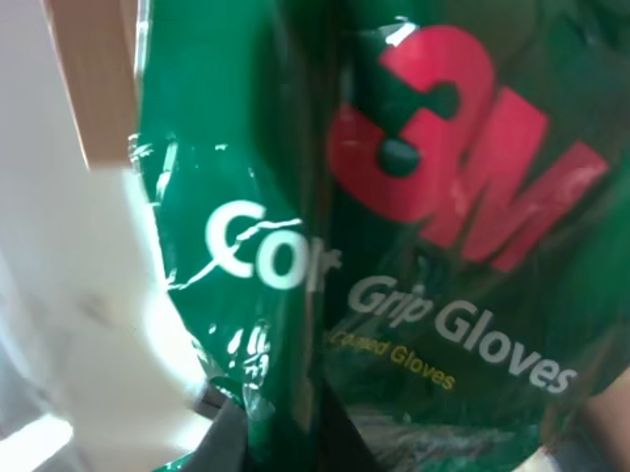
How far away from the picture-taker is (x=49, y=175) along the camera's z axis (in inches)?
82.89

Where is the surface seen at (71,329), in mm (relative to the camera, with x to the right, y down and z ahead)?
(-1541, 595, 2575)

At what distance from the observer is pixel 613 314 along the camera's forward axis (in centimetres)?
10.7

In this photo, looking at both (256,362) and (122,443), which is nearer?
(256,362)

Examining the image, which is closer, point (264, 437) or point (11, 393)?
point (264, 437)

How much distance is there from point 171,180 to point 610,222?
9.5cm

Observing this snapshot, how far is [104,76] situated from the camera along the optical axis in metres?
0.822

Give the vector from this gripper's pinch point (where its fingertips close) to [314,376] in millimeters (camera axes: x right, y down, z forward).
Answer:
(7, -13, -29)

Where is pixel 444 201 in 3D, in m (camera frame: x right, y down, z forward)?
(0.025, -0.007, 0.085)

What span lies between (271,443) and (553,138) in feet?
0.256

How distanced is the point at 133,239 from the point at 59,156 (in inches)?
23.05

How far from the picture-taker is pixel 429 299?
0.308ft

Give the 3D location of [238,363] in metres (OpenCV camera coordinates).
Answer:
(-0.011, 0.019, 0.062)

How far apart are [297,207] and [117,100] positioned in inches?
36.71

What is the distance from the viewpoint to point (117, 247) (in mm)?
2387

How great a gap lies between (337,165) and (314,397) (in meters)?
0.041

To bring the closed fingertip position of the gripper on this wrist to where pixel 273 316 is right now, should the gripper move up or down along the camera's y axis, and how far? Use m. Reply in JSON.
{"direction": "up", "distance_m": 0.023}

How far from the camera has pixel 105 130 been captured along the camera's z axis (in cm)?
89.4

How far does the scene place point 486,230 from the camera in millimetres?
91

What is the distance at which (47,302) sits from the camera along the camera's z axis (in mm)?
2444

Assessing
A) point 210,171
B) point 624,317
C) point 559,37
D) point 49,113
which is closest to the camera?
point 210,171

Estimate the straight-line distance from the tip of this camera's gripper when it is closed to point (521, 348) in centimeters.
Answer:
5.7

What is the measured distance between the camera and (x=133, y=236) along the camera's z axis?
7.793 ft

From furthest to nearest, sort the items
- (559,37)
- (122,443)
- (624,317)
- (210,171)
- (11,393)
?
(122,443) → (11,393) → (624,317) → (559,37) → (210,171)

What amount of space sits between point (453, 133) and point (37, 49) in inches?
91.52

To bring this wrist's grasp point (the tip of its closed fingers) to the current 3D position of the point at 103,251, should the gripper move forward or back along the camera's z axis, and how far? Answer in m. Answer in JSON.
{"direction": "forward", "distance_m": 2.286}
